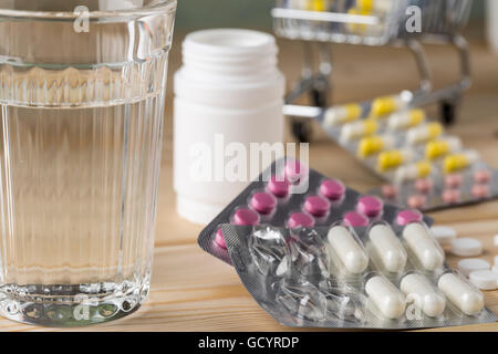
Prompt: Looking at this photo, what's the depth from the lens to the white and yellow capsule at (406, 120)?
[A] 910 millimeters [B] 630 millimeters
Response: B

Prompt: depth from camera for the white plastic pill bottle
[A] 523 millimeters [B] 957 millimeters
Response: A

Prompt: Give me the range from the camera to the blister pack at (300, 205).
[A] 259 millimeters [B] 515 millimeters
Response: B

